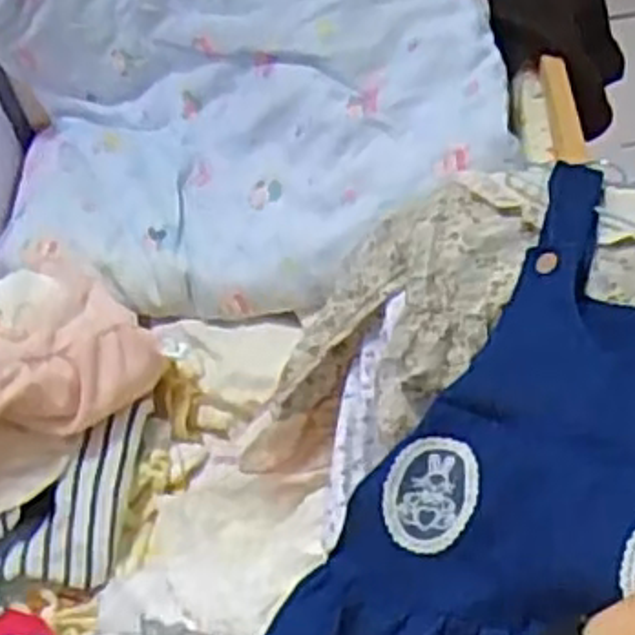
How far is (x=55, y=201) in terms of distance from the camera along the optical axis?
1.115 meters

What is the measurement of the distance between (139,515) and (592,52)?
0.580m

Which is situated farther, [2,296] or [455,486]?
[2,296]

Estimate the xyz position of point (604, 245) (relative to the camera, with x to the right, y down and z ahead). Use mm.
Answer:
(194, -49, 708)

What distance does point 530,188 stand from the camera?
0.766 m

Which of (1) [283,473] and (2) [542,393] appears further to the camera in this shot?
(1) [283,473]

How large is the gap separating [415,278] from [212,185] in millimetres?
364

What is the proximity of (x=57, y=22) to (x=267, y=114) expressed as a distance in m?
0.280

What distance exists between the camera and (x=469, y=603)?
0.622 metres

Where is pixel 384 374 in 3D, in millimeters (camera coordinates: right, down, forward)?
(46, 39, 721)

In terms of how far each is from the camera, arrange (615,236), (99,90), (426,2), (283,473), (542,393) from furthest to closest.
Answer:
1. (99,90)
2. (426,2)
3. (283,473)
4. (615,236)
5. (542,393)

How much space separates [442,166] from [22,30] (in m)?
0.523

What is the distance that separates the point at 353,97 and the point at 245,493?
1.154 ft

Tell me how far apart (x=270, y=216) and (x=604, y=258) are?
14.58 inches

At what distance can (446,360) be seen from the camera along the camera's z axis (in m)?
0.709

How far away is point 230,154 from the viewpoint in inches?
40.60

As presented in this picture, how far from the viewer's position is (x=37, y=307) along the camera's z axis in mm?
919

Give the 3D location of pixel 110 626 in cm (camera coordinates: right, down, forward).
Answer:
(-15.9, 24.1, 85.1)

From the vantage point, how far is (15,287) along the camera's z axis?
3.105ft

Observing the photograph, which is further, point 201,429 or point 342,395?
point 201,429

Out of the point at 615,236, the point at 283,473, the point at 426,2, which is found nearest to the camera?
the point at 615,236

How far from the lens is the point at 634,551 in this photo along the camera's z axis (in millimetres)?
553

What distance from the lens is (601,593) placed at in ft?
1.860
